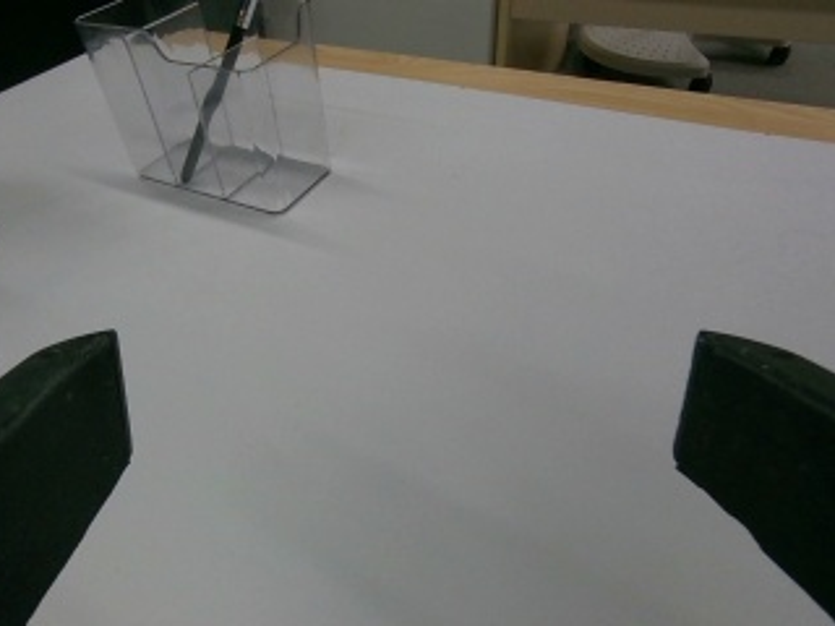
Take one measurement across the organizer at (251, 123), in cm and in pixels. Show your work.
Physical size ≈ 13.2 cm
Edge pixels: (110, 106), (322, 106)
Apparent size = 322 − 110 = 212 px
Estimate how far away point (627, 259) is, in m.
0.28
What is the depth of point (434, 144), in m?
0.38
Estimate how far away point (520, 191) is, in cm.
32.8
